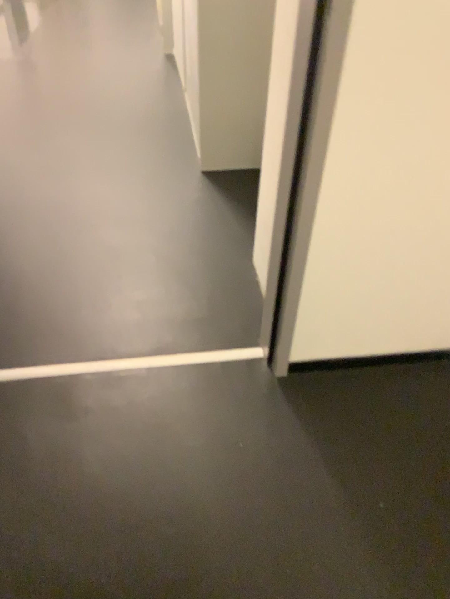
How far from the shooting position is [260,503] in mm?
1155

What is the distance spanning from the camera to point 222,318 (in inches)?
64.4

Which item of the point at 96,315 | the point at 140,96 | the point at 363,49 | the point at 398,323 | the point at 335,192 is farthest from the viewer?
the point at 140,96

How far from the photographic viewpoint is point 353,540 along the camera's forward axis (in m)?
1.10

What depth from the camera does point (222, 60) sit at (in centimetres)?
212

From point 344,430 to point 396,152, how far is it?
28.5 inches

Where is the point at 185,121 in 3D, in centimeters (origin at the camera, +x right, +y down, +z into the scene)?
(-23, -103, 294)

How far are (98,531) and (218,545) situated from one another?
0.88ft

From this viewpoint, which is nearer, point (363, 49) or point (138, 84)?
point (363, 49)

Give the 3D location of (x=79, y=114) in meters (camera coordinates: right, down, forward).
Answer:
(-0.88, -1.09, 2.98)

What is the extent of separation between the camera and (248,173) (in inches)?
96.7

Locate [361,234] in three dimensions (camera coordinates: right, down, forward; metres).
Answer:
(0.32, -0.14, 1.16)

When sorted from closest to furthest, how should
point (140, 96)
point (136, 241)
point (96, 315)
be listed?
1. point (96, 315)
2. point (136, 241)
3. point (140, 96)

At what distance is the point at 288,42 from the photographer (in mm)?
1198

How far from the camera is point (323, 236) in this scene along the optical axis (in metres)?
1.15

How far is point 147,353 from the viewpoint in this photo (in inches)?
59.1

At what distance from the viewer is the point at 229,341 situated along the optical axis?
1557mm

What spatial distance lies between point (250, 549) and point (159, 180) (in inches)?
68.3

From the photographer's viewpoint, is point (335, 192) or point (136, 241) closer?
point (335, 192)

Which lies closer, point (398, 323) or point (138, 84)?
point (398, 323)

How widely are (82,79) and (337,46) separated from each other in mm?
3084

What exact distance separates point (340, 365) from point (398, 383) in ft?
0.57

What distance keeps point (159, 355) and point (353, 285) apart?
24.2 inches
